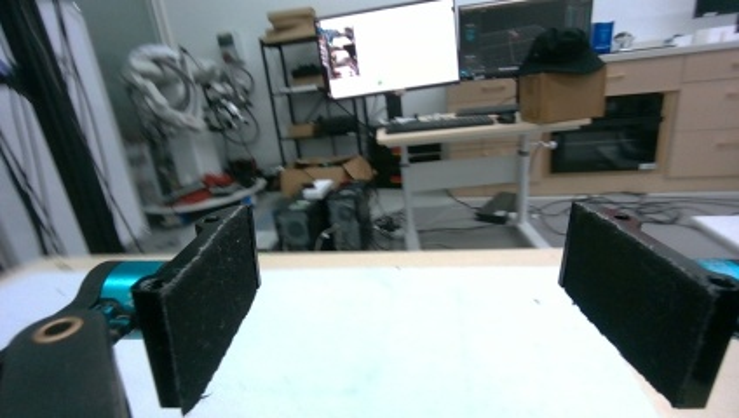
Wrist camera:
- I'm wondering how far the surface at (328, 303) is from the surface at (46, 60).
- around 1.41 m
- If you measured straight from the surface at (553, 77) to the surface at (731, 133) with a ruler, what would you get?
- around 1.65 m
- How far is it from the surface at (528, 44) over to the surface at (94, 242)?
- around 1.97 m
- From the camera's point of view, which is nearer: the surface at (553, 77) or the surface at (328, 303)?
- the surface at (328, 303)
